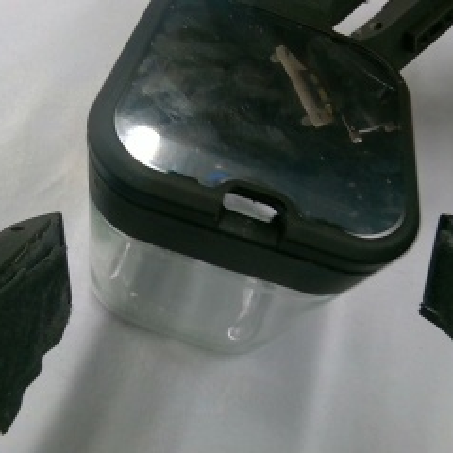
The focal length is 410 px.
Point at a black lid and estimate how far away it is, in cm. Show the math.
Position in the image: (251, 142)
Opposite edges: (101, 92), (415, 195)
Apparent span = sqrt((415 - 101)^2 + (195 - 92)^2) = 330 px
Real span ≈ 6.9 cm
Depth = focal length * real span / apparent span = 410 * 6.9 / 330 = 8.6 cm
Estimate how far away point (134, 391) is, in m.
0.139
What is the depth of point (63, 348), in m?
0.141
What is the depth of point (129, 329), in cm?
14.9
